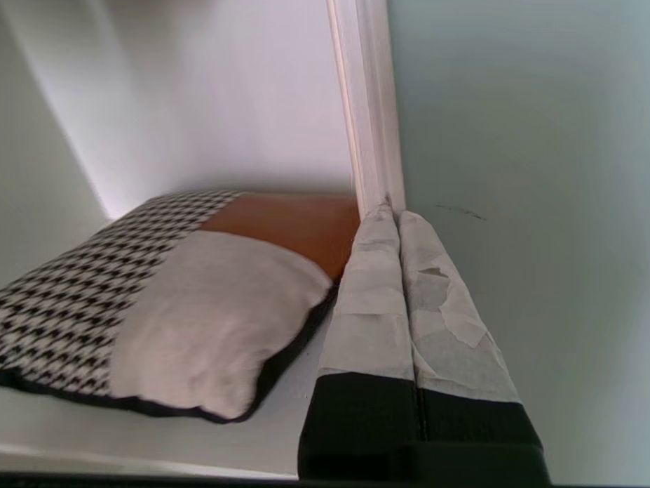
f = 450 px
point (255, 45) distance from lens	63 centimeters.
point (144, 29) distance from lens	67 centimeters.
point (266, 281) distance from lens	48 centimeters.
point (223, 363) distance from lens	39 centimeters.
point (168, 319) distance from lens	44 centimeters.
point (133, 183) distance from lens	84 centimeters.
